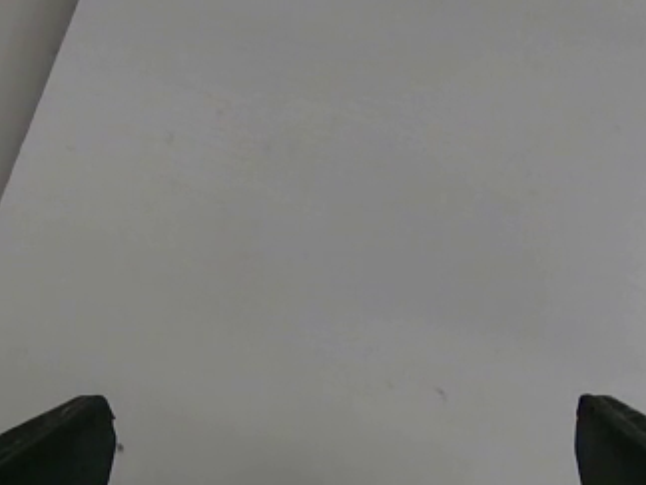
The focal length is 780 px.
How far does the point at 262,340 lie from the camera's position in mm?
284

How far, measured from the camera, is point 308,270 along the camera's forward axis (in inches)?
11.20

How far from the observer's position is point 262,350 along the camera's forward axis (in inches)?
11.14

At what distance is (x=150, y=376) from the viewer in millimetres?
293

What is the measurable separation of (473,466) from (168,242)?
0.462 feet

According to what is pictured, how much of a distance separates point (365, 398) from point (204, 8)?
6.49 inches

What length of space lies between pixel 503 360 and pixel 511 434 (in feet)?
0.08

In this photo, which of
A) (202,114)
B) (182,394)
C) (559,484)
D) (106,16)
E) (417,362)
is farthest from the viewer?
(106,16)

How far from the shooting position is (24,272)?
0.32 meters

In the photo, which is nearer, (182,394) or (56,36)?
(182,394)

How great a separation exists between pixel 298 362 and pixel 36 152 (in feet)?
0.46

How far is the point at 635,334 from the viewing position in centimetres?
24.8

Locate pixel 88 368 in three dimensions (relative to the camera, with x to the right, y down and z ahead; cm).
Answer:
(-9.0, 4.9, 30.1)

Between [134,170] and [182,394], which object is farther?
[134,170]

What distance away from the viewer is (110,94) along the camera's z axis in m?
0.32

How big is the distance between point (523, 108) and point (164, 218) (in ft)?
0.46

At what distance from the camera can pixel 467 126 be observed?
27.9 centimetres

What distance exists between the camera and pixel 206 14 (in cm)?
31.8

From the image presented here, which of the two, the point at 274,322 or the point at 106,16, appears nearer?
the point at 274,322

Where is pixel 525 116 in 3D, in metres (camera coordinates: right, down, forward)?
(0.071, -0.043, 0.274)

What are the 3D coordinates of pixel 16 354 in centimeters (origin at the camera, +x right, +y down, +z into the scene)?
(-12.1, 4.5, 31.2)

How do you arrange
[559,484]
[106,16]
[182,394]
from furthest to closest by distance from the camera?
[106,16], [182,394], [559,484]

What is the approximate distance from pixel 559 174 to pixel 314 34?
106 millimetres
